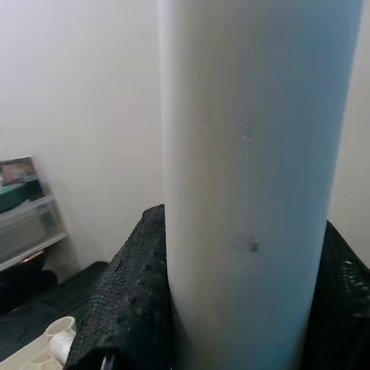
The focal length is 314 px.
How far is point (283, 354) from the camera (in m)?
0.062
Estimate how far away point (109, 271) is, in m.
0.063
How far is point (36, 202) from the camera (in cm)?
92.0
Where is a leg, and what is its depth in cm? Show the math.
Pixel: (253, 193)
Opposite edges: (164, 185), (332, 185)
Apparent span = 332 - 164 = 168 px
Physical span ~ 3.2 cm
Distance = focal length * physical span / apparent span = 314 * 3.2 / 168 = 6.0 cm
